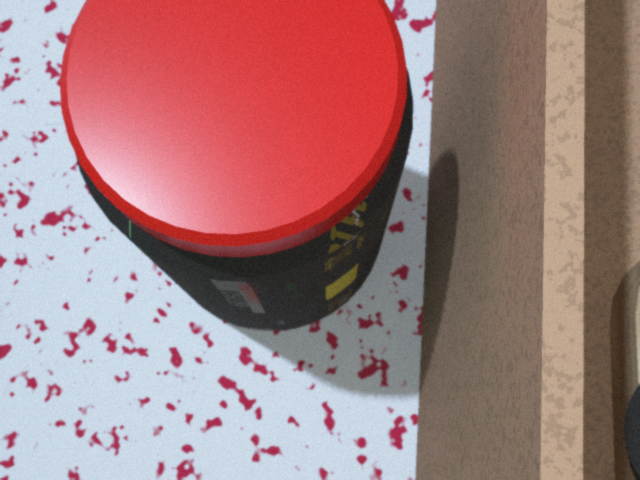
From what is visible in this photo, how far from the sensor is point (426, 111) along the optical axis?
0.310 m

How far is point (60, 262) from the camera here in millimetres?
299

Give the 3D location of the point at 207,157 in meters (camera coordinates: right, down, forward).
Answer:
(-0.022, -0.016, 0.168)

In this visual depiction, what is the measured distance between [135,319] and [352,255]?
0.115m

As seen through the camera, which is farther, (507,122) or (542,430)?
(507,122)

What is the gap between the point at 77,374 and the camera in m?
0.291

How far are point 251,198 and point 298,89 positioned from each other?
2.4cm

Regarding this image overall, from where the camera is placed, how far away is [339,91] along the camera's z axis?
6.71 inches

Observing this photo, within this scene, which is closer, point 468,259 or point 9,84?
point 468,259

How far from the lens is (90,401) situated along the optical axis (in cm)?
28.9

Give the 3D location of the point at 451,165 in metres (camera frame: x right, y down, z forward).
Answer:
(0.037, -0.021, 0.240)

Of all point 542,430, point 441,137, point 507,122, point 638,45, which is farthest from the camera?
point 638,45

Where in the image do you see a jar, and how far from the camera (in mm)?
(243, 143), 168 mm

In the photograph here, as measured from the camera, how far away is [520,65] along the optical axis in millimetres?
151

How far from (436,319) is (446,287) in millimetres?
21

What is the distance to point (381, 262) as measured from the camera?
11.73 inches

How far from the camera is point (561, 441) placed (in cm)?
12.0

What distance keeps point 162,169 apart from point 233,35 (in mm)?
31
